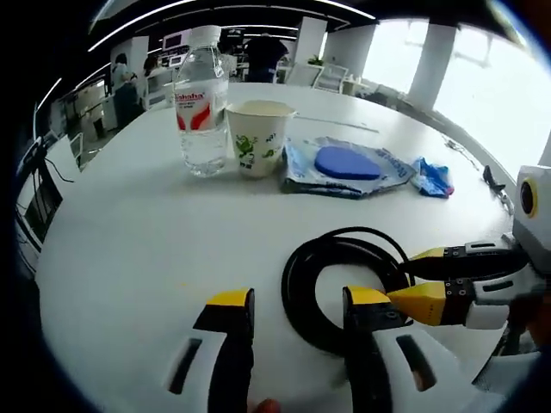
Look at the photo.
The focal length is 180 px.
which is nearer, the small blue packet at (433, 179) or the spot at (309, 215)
the spot at (309, 215)
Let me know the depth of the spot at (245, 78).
196.0 centimetres
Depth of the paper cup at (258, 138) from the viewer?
17.3 centimetres
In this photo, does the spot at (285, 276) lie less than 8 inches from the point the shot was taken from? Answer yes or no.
yes
